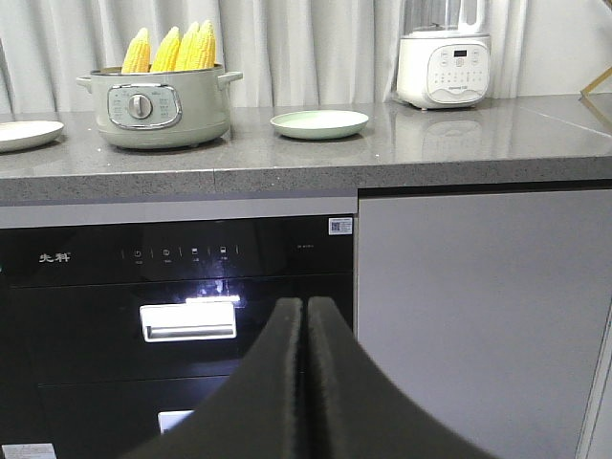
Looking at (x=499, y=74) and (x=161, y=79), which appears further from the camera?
(x=499, y=74)

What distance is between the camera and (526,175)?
0.756m

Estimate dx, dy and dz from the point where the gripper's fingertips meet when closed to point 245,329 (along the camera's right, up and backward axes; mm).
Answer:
(-109, -179, -752)

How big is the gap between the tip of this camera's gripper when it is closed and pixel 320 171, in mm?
635

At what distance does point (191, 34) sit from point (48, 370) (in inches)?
27.49

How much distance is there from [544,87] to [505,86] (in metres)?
0.119

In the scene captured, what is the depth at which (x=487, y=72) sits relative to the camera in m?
1.127

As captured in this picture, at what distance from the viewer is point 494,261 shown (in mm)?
823

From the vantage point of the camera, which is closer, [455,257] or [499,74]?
[455,257]

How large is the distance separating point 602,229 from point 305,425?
2.777ft

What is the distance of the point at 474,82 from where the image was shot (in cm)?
112.8

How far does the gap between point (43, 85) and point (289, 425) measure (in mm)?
1487

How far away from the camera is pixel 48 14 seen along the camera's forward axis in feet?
4.141

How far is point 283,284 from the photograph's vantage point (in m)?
0.839

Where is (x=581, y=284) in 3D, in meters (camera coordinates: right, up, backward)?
(0.489, -0.121, -0.843)

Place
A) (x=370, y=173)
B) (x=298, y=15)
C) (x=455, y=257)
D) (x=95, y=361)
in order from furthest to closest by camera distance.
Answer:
1. (x=298, y=15)
2. (x=95, y=361)
3. (x=455, y=257)
4. (x=370, y=173)

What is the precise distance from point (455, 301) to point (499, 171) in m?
0.248

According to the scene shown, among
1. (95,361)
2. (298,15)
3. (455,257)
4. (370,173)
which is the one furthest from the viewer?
(298,15)

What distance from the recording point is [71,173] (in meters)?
0.748

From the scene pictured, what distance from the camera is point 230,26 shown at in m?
1.267

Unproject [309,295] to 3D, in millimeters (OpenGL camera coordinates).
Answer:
(8, -142, -847)

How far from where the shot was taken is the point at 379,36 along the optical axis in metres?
1.289

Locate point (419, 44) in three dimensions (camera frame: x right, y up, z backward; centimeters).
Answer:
(27.3, 40.9, -113.4)

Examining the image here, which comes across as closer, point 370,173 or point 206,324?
point 370,173

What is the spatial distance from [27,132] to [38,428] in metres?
0.602

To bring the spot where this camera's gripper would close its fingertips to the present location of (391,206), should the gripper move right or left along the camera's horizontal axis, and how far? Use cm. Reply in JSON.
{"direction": "right", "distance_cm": 14.3}

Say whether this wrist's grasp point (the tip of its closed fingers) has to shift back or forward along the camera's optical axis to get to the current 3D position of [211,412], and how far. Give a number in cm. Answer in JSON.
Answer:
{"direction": "back", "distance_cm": 5.1}
